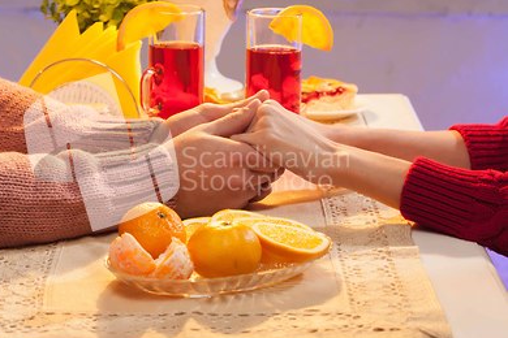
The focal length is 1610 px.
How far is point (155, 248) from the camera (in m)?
1.532
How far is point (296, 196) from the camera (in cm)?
179.7
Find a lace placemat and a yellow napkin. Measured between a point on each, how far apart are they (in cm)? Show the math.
Lace placemat: at (272, 315), depth ~ 143.4 cm
Yellow napkin: at (86, 50), depth ~ 203.4 cm
Difference across the image ~ 34.2 cm
Depth difference = 203.4 - 143.4 = 60.0 cm
Straight-line distance = sqrt(difference across the image**2 + depth difference**2) = sqrt(34.2**2 + 60.0**2) = 69.1 cm
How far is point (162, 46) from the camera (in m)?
1.965
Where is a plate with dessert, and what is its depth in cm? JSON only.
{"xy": [209, 252], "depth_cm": 149.1}
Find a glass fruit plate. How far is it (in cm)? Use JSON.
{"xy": [212, 284], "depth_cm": 146.2}
